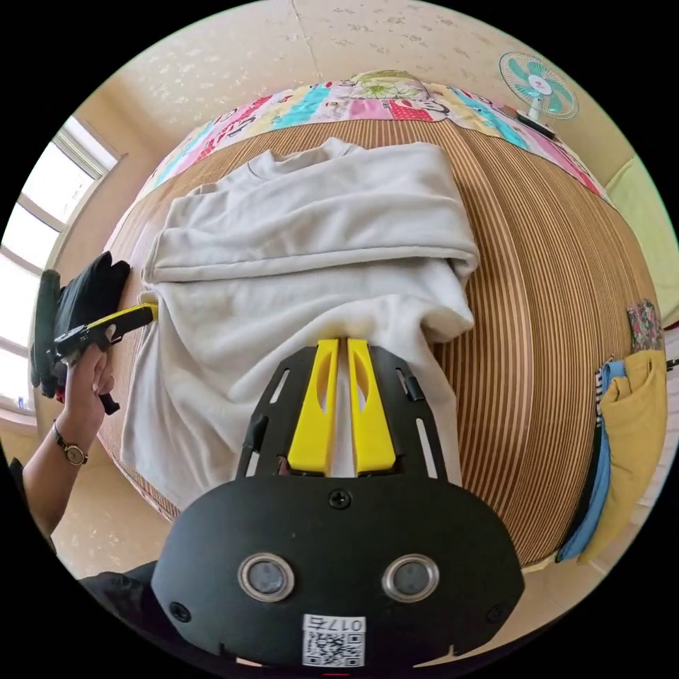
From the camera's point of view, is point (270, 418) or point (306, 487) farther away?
point (270, 418)
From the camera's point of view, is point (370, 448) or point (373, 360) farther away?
point (373, 360)
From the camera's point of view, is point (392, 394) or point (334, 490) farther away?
point (392, 394)
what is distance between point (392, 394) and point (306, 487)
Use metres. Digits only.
0.051
